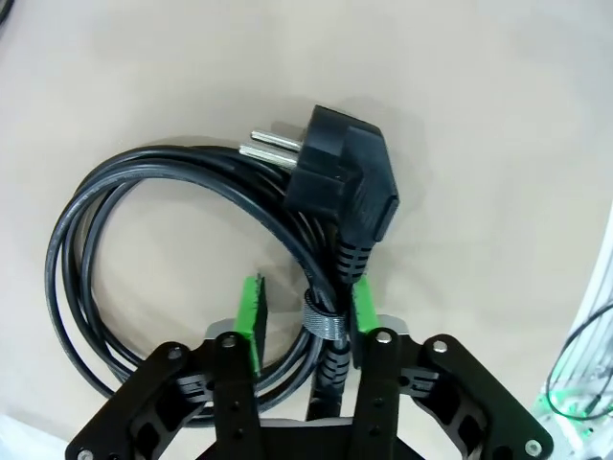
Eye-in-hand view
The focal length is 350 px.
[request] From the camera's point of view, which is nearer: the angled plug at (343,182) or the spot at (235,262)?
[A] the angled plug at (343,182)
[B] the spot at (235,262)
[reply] [A]
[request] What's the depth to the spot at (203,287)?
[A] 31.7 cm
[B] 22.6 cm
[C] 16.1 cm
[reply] [C]
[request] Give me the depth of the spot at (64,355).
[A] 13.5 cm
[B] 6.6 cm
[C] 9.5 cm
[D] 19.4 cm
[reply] [D]
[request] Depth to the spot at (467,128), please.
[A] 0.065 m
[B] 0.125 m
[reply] [B]
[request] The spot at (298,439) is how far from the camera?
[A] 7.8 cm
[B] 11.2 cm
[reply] [A]
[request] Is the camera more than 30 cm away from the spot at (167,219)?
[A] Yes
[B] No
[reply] [B]
